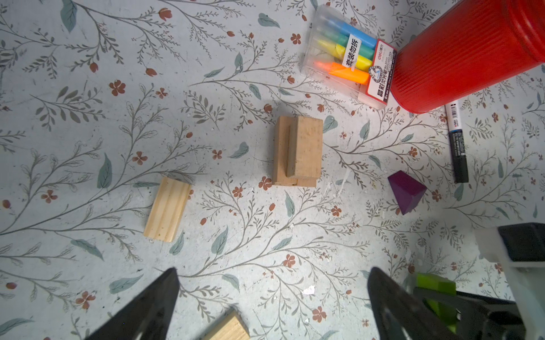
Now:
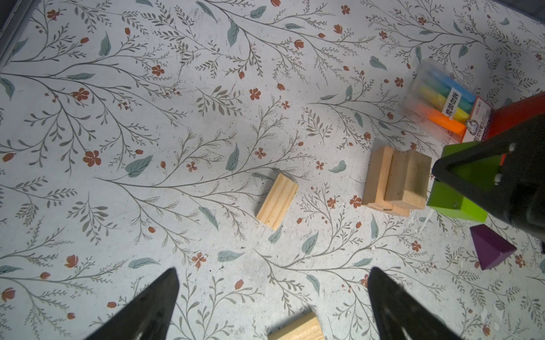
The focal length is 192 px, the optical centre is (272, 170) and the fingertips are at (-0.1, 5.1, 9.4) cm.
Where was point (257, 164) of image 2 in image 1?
[137, 171]
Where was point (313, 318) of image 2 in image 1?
[233, 317]
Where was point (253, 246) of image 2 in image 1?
[152, 265]
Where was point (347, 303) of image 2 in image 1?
[271, 289]
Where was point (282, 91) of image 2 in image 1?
[154, 76]
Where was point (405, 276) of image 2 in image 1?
[329, 243]
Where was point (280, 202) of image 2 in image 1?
[169, 209]
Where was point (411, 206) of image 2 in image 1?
[309, 177]
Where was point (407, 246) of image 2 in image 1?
[327, 214]
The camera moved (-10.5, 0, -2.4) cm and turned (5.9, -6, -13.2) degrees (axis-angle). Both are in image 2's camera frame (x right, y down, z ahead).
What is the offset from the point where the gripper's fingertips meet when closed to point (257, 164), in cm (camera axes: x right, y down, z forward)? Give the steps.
Match in image 1: (137, 171)
Lens distortion: small
With the camera's turn undone = (137, 171) rotated by (-5.9, 6, 13.2) degrees = (166, 163)
Parallax in x = 166 − 257 = -91 px
Pixels from centre = 166 − 272 = -106 px
Depth = (focal length × move right − pixels from centre × move ahead) / parallax = (192 × (-10.5) − (-106) × (-2.4)) / (-91) = (-2016 − 254.4) / (-91) = -2270.4 / (-91) = 24.9 cm
Right of the camera ≈ -2.1 cm
Down from the camera ≈ -0.7 cm
From the fingertips = (right, down, depth) − fingertips = (-2.1, -0.7, 24.9) − (-0.1, 5.1, 9.4) = (-2.0, -5.8, 15.5) cm
Is that point where the fingertips would close? no
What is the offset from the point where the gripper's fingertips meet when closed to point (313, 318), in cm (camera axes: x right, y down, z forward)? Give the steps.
Match in image 1: (233, 317)
Lens distortion: small
With the camera's turn undone = (233, 317) rotated by (-5.9, 6, 13.2) degrees = (214, 335)
Parallax in x = 214 − 313 = -99 px
Pixels from centre = 214 − 272 = -58 px
Depth = (focal length × move right − pixels from centre × move ahead) / parallax = (192 × (-10.5) − (-58) × (-2.4)) / (-99) = (-2016 − 139.2) / (-99) = -2155.2 / (-99) = 21.8 cm
Right of the camera ≈ 4.6 cm
Down from the camera ≈ 15.8 cm
From the fingertips = (right, down, depth) − fingertips = (4.6, 15.8, 21.8) − (-0.1, 5.1, 9.4) = (4.7, 10.7, 12.4) cm
Is that point where the fingertips would close? no
